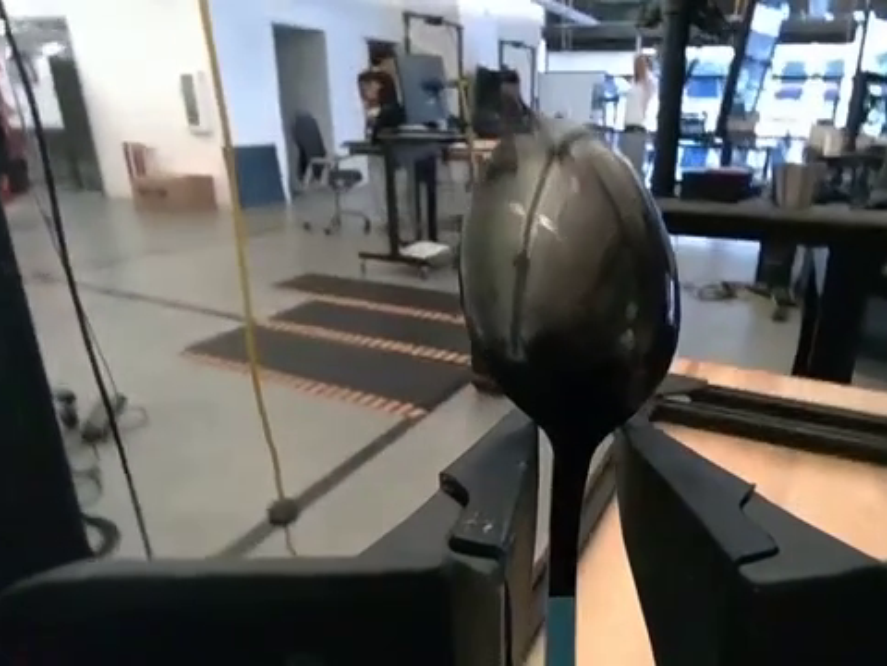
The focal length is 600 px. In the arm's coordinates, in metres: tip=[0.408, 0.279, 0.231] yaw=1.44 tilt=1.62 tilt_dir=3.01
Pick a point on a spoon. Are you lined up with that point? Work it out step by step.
Spoon: at (570, 278)
Where the gripper would land if lowered vertically: (590, 443)
Error right in the image: about -0.005 m
Error up in the image: about -0.015 m (measured parallel to the ground, though from here the point appears above the landing spot)
Image right, in the arm's axes = (cos(yaw), sin(yaw)) = (cos(1.44), sin(1.44)) = (0.130, 0.991)
Image up, in the arm's axes = (-sin(yaw), cos(yaw)) = (-0.991, 0.130)
Move = error right * image right + error up * image up = -0.005 * (0.130, 0.991) + (-0.015) * (-0.991, 0.130) = (0.014, -0.007) m
New position = tip + move = (0.408, 0.279) + (0.014, -0.007) = (0.422, 0.272) m
Distance to move = sqrt(0.014^2 + (-0.007)^2) = 0.016 m
Lined up (within 0.02 m)? 0.016 < 0.02, so yes
